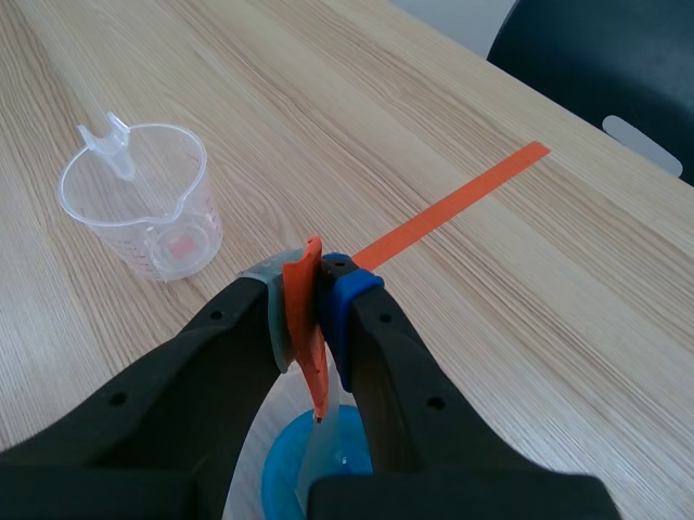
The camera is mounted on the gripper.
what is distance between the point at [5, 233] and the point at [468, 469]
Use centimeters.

42 centimeters

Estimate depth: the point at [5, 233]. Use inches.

14 inches

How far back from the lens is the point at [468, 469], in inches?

2 inches

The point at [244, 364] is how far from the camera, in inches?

4 inches

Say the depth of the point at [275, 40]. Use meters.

0.49 meters

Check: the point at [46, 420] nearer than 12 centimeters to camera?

No

